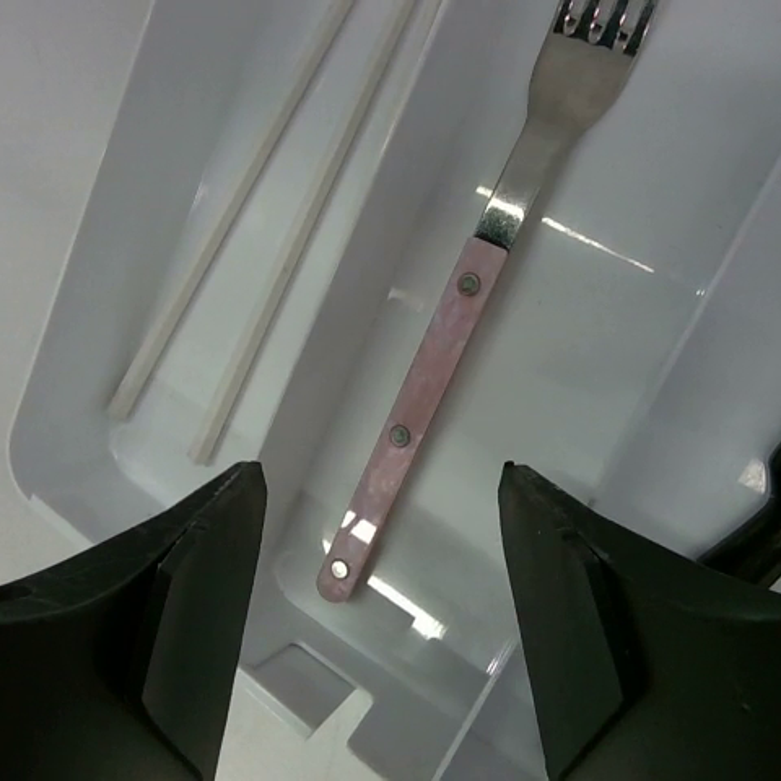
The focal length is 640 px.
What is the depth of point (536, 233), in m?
0.173
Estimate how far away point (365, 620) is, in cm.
20.0
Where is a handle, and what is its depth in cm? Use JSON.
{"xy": [469, 288], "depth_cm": 17.5}
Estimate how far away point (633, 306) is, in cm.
16.4
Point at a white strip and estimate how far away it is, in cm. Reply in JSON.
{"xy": [140, 370], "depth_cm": 23.2}
